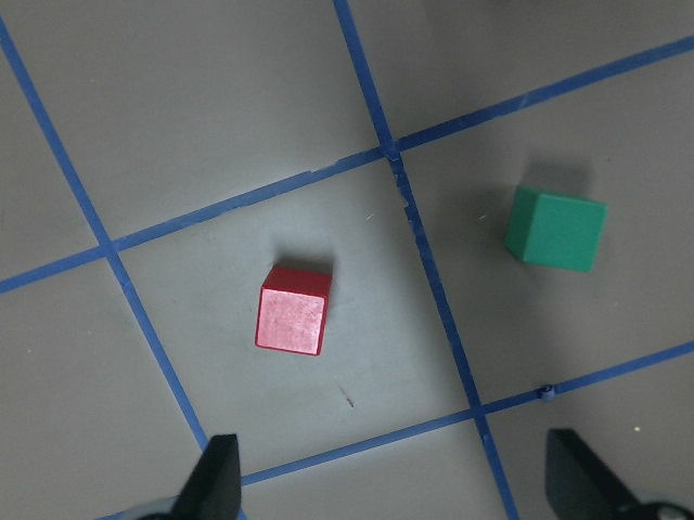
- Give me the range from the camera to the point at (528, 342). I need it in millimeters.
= 419
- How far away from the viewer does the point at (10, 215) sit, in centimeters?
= 39.6
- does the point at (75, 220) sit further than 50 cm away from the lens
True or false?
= False
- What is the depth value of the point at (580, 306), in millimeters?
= 410
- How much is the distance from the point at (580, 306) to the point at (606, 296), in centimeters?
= 2.2
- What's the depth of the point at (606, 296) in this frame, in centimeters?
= 40.8
